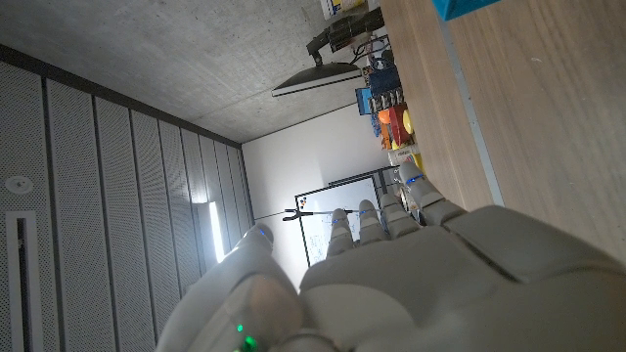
### How far is the surface at (206, 127) from where the picture was taken?
a. 424 cm
b. 206 cm
b

### Distance from camera: which is greater, the surface at (115, 187) or the surface at (195, 169)?
a. the surface at (195, 169)
b. the surface at (115, 187)
a

### which one is more distant the surface at (68, 195) or the surface at (352, 94)
a. the surface at (352, 94)
b. the surface at (68, 195)
a

### Give the 3D distance separating the surface at (195, 169) and the surface at (115, 187).
a. 314 cm
b. 183 cm
c. 62 cm
d. 106 cm
c

### Is the surface at (210, 60) nearer to the point the photo was taken from than the surface at (178, 155)?
a. Yes
b. No
a

